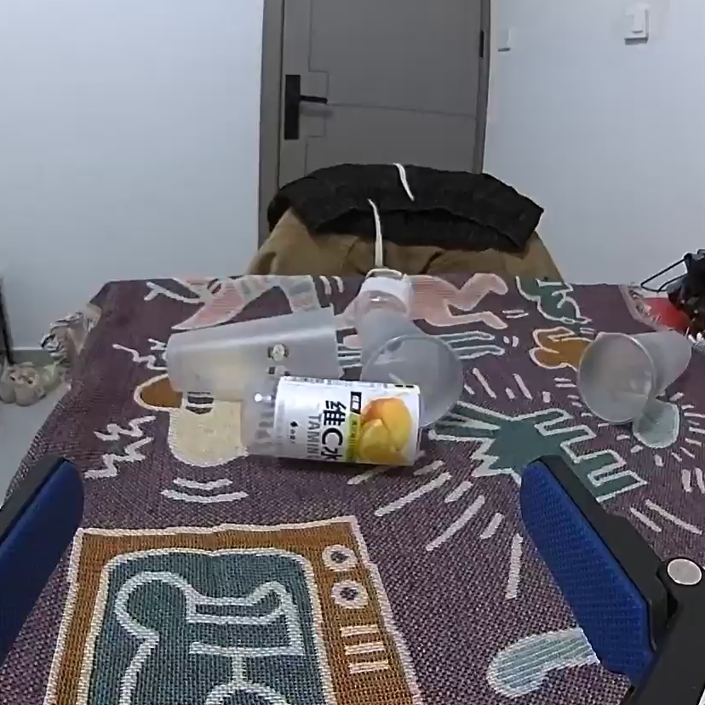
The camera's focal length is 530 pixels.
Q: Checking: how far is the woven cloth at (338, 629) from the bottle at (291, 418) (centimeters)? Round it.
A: 16 centimetres
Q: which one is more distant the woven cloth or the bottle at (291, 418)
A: the bottle
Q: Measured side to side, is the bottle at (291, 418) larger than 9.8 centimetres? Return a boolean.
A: false
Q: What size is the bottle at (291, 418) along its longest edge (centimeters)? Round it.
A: 13 centimetres
